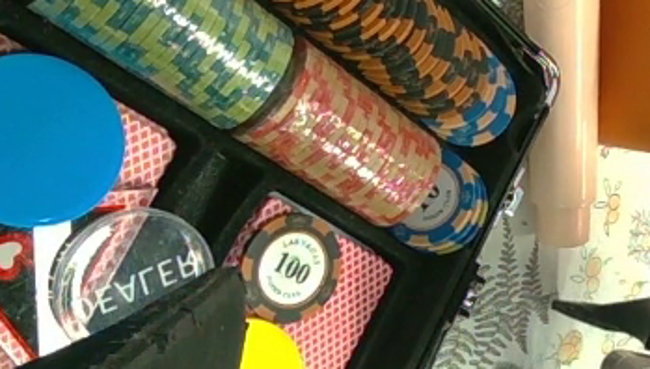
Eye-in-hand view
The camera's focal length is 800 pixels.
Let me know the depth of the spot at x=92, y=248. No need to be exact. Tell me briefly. The camera sees the spot at x=92, y=248 at a depth of 26 centimeters.
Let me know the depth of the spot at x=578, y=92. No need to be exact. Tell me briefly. The camera sees the spot at x=578, y=92 at a depth of 34 centimeters.
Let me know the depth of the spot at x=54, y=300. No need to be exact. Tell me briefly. The camera sees the spot at x=54, y=300 at a depth of 26 centimeters.
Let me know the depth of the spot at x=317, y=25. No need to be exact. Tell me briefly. The camera sees the spot at x=317, y=25 at a depth of 27 centimeters.
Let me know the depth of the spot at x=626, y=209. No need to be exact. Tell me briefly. The camera sees the spot at x=626, y=209 at a depth of 42 centimeters.
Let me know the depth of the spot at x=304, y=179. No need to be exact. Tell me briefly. The camera sees the spot at x=304, y=179 at a depth of 28 centimeters.
